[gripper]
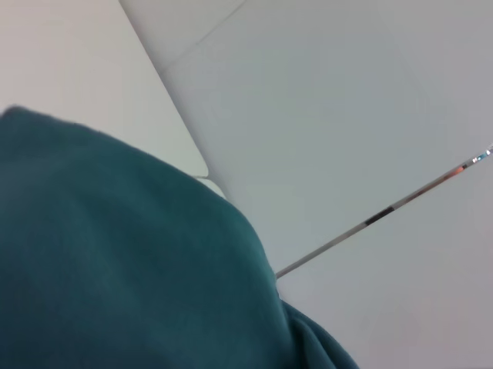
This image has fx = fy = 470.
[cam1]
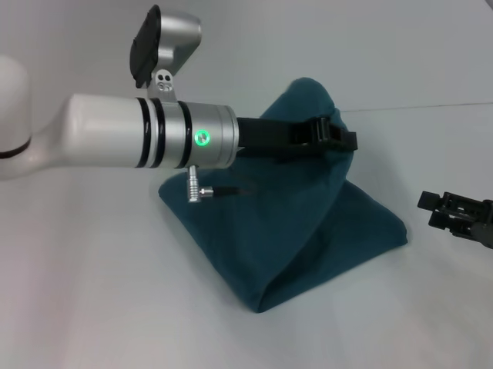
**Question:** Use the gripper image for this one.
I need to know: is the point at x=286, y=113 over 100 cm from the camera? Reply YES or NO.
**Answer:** NO

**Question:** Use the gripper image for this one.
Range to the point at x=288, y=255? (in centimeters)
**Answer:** about 66.0 cm

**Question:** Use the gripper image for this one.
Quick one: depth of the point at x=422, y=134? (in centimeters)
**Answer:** about 56.7 cm

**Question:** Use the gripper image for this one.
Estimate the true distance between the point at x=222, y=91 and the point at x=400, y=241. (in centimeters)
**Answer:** about 32.8 cm

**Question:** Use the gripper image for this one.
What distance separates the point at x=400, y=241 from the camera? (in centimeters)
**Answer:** about 58.7 cm

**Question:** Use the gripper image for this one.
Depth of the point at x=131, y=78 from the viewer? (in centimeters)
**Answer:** about 66.0 cm

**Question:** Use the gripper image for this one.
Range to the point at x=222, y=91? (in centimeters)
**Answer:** about 69.8 cm

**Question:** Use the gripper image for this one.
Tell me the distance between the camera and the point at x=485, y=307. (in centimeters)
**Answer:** about 54.5 cm

